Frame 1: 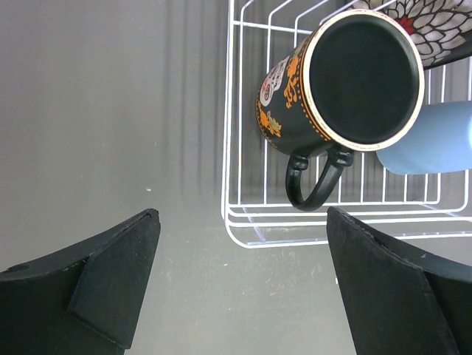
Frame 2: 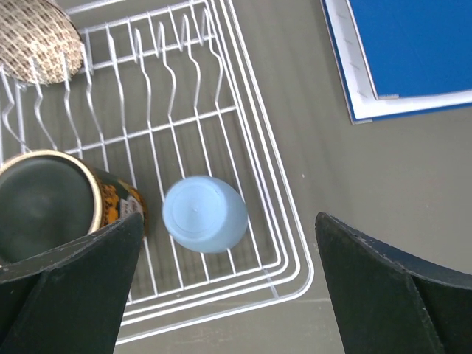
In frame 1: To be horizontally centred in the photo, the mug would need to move left.
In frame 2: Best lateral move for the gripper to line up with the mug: left.
